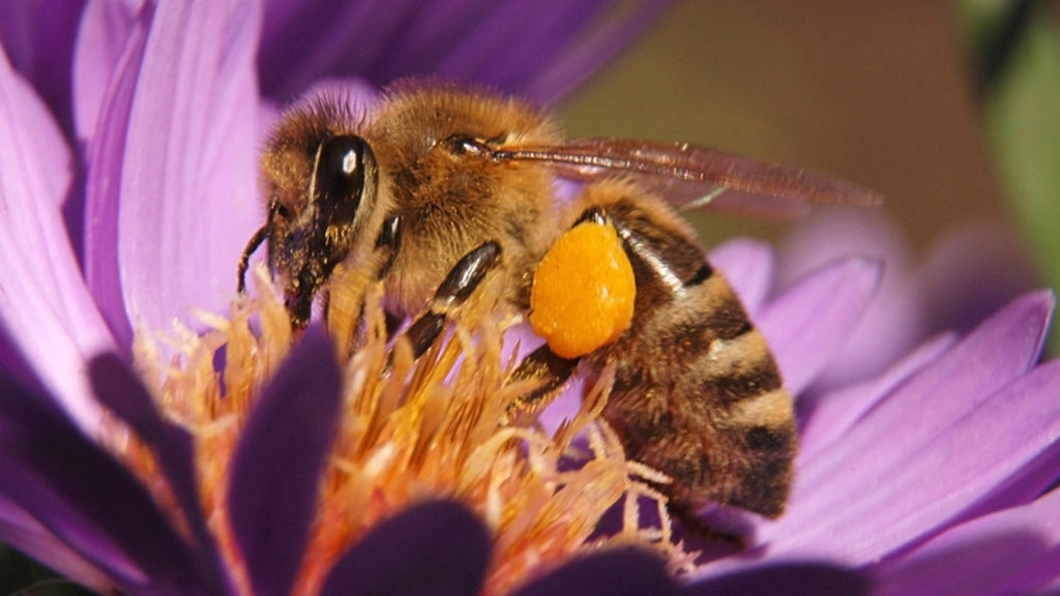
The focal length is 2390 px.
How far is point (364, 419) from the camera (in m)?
0.05
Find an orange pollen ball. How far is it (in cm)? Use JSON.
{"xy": [583, 292], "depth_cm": 5.1}
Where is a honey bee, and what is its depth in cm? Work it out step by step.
Pixel: (509, 218)
Endpoints: (281, 123), (790, 398)
Size in pixels = √((790 − 281)² + (398 − 123)²) = 579 px
True size ≈ 1.3 cm
Distance from the camera = focal length × true size / size in pixels = 2390 × 1.3 / 579 = 5.4 cm
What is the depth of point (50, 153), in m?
0.05
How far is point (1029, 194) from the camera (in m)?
0.06
